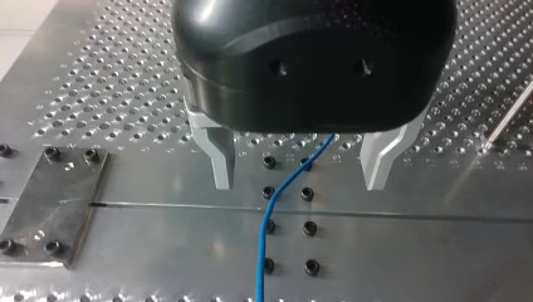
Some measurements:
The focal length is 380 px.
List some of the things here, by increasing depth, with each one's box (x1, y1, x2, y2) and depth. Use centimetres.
- black bolt: [0, 239, 16, 255]; 24.7 cm
- black bolt: [44, 240, 63, 257]; 25.2 cm
- black bolt: [264, 258, 275, 274]; 25.5 cm
- black bolt: [304, 259, 321, 277]; 25.8 cm
- metal plate: [0, 148, 108, 267]; 26.3 cm
- black bolt: [303, 221, 318, 237]; 27.7 cm
- blue cable: [255, 135, 334, 302]; 28.6 cm
- black bolt: [261, 186, 275, 200]; 29.3 cm
- black bolt: [300, 187, 314, 201]; 29.6 cm
- black bolt: [44, 147, 60, 161]; 29.7 cm
- black bolt: [84, 150, 99, 164]; 29.8 cm
- black bolt: [0, 143, 13, 157]; 30.3 cm
- thin metal rod: [483, 81, 533, 150]; 30.6 cm
- black bolt: [263, 156, 277, 169]; 31.5 cm

